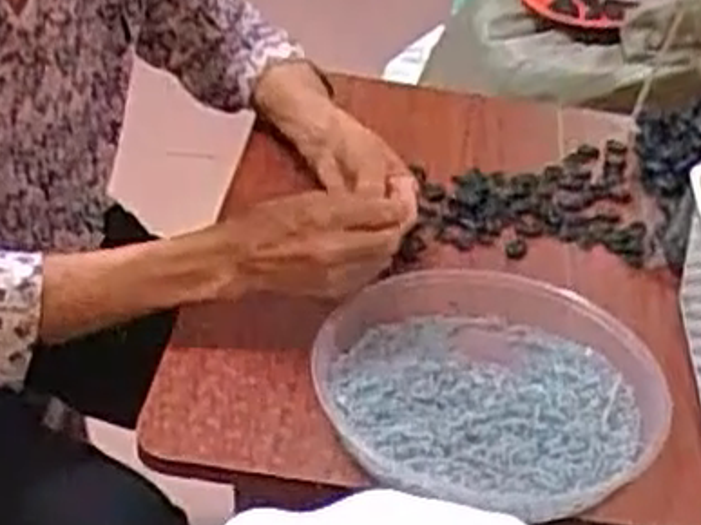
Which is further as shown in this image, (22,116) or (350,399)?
(22,116)

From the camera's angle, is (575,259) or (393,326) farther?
(575,259)

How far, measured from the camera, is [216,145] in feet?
4.385

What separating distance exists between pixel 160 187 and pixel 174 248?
20.48 inches

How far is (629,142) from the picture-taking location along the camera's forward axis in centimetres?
120.5

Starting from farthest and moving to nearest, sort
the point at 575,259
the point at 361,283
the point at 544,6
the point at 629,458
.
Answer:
the point at 544,6 > the point at 575,259 > the point at 361,283 > the point at 629,458

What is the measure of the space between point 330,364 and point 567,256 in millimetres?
284

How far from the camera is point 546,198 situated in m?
1.146

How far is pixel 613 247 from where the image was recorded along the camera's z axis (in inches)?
42.67

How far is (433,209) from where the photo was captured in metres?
1.088

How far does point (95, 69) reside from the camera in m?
1.178

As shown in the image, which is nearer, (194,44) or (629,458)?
(629,458)

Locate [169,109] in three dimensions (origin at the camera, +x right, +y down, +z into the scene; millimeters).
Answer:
(-185, -157, 1320)

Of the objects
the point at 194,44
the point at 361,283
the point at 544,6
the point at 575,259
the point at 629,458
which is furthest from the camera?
the point at 544,6

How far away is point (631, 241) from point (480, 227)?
0.128 meters

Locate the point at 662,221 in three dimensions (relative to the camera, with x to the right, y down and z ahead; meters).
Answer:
(0.266, -0.035, 1.082)

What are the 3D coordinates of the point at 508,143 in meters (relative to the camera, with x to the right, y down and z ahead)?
(0.149, -0.112, 1.201)

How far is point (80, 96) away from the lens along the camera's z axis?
1158 mm

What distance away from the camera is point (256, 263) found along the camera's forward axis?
0.913 metres

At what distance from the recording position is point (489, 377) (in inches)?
35.48

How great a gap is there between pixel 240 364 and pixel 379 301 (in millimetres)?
116

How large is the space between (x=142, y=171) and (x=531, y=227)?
0.495 m

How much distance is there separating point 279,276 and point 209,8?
389mm
